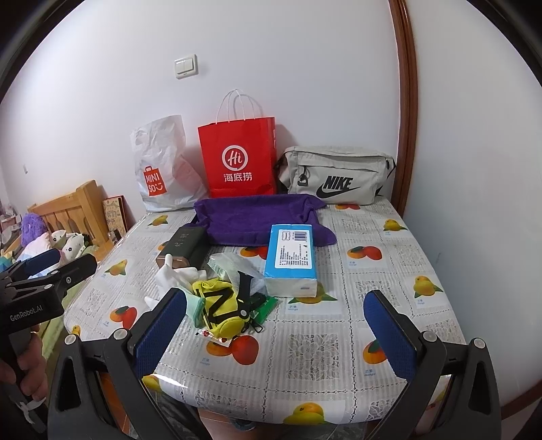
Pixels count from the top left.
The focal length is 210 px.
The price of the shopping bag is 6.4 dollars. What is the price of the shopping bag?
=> The shopping bag costs 6.4 dollars.
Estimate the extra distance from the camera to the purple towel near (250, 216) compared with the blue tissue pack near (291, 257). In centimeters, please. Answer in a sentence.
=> The purple towel near (250, 216) is farther from the camera than the blue tissue pack near (291, 257) by 24.1 cm.
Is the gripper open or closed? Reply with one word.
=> Open
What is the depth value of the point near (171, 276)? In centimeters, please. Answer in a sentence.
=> The range from the camera to the point near (171, 276) is 31.9 cm.
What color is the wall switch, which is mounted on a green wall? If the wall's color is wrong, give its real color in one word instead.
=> White
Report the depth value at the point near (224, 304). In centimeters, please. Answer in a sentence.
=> As far as I can tell, the point near (224, 304) is 32.5 cm from the camera.
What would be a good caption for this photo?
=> Bags, a folded cloth and other items sit on a fruit-print tablecloth against a plain wall.
